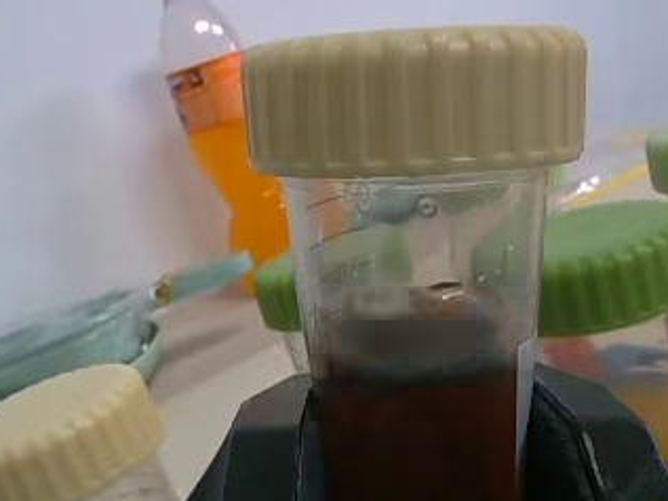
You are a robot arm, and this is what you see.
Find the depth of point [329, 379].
82 millimetres

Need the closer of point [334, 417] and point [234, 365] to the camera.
point [334, 417]

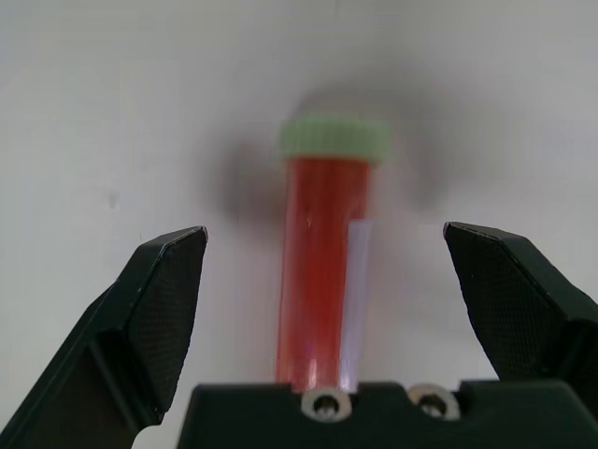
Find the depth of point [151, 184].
135 millimetres

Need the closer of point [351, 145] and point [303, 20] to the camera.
point [351, 145]

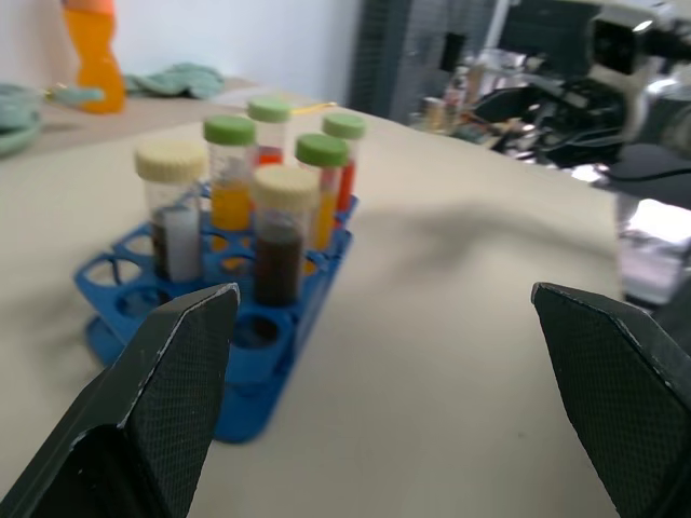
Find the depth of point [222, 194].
300 millimetres

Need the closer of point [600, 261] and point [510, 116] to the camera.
point [510, 116]

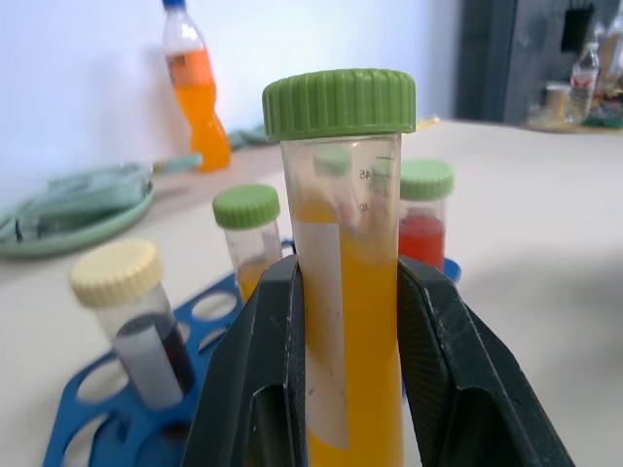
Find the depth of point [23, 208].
476 millimetres

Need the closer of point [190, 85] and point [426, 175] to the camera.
point [426, 175]

